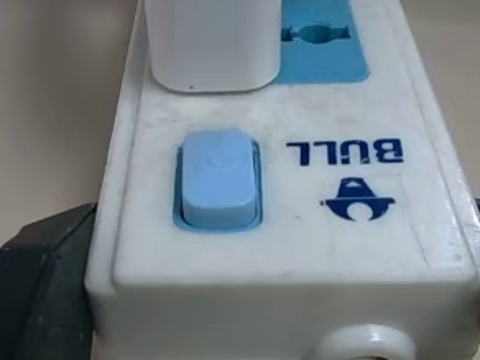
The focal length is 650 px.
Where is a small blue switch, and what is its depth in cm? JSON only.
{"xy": [217, 171], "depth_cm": 9.3}
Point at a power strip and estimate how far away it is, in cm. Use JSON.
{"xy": [291, 229], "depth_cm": 9.1}
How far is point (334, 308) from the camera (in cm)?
8.9
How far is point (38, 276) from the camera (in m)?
0.075
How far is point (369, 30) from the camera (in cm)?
12.6
